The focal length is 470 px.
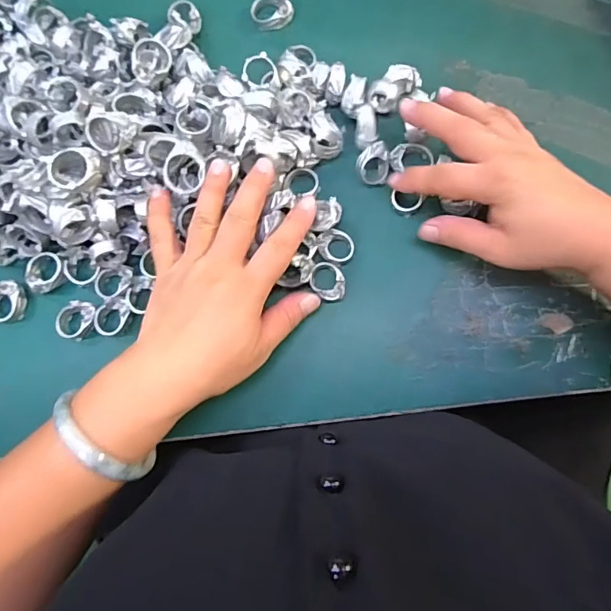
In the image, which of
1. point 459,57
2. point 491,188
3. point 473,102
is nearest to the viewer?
point 491,188

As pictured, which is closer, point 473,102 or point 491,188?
point 491,188

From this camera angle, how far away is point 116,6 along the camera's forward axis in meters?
0.40

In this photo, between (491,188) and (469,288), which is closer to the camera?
(491,188)

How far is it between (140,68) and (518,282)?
308mm

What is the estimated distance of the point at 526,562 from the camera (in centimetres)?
17.8

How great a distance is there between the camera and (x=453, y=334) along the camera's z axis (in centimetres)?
32.3

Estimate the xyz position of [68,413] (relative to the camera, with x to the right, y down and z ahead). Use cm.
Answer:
(-13.1, 5.9, 27.4)

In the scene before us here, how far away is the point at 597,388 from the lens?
308mm

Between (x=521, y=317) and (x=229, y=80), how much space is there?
0.26m

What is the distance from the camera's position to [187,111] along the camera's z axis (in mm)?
317

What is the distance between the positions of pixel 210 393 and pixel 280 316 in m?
0.07

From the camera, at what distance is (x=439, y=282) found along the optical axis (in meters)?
0.33

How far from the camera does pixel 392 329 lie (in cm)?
33.3

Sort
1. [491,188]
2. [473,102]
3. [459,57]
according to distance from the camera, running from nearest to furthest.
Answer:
[491,188] < [473,102] < [459,57]

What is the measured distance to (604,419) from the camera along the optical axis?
44.7 cm

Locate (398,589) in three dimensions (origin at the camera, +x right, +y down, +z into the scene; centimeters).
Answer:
(3.3, 9.7, 16.4)

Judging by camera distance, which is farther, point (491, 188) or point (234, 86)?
point (234, 86)

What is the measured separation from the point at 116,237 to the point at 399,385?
0.738 ft

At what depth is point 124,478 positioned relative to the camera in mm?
276

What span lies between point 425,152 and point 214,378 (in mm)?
217

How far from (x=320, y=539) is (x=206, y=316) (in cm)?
14.4

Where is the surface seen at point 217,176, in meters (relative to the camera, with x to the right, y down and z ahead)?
(-0.054, -0.083, 0.295)
